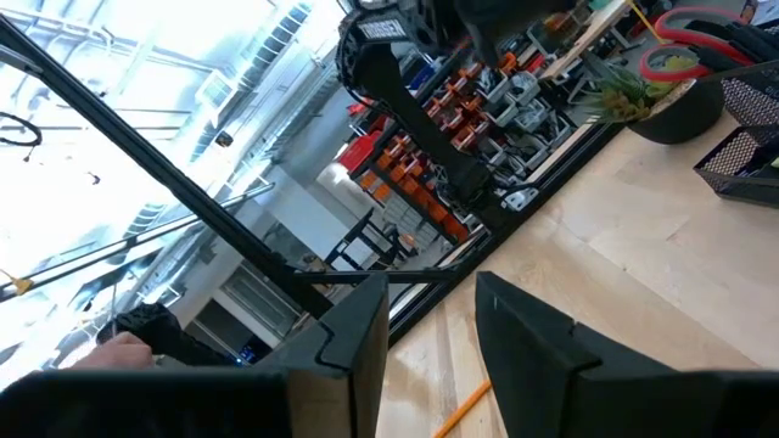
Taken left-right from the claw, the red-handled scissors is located 275 mm right.
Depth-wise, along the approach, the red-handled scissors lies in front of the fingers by 288 mm.
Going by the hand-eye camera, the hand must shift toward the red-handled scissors up.
